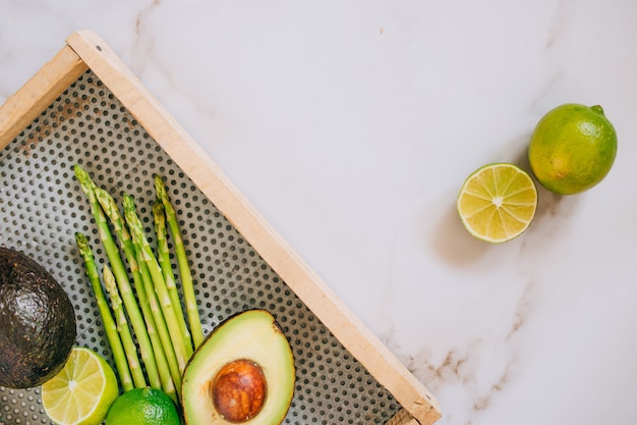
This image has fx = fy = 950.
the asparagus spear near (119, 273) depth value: 23.1 in
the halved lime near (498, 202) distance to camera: 23.5 in
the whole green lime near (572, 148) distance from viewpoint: 22.3 in
